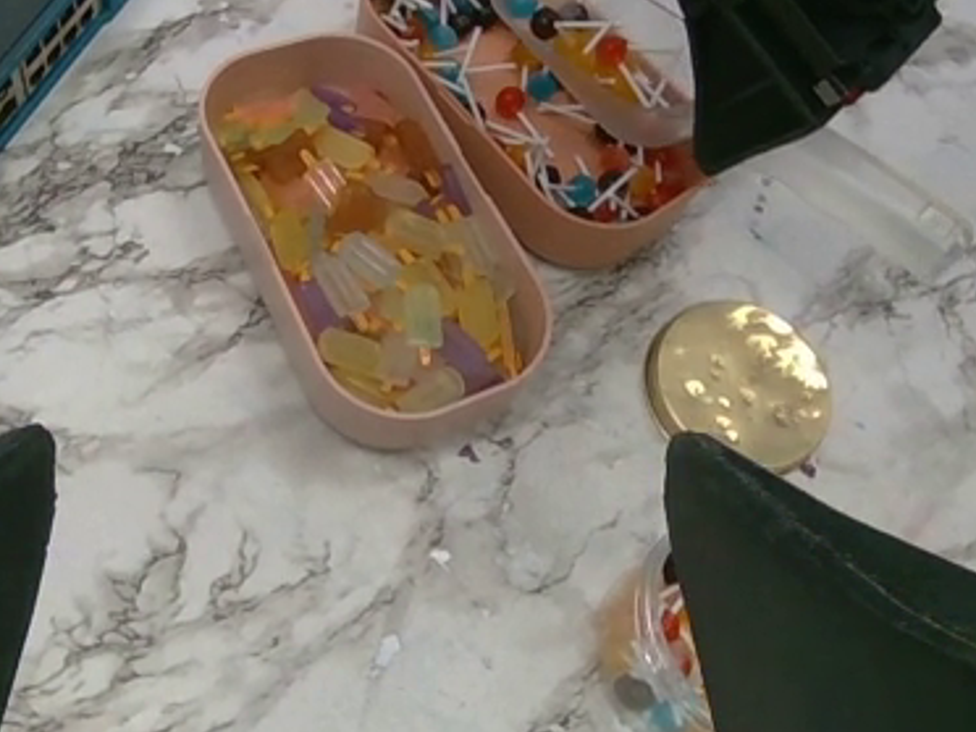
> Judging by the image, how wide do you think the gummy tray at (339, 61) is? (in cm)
10.6 cm
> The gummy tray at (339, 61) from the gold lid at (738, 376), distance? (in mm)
231 mm
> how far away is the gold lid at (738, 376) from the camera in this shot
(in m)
0.456 m
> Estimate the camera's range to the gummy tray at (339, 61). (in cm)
47.7 cm
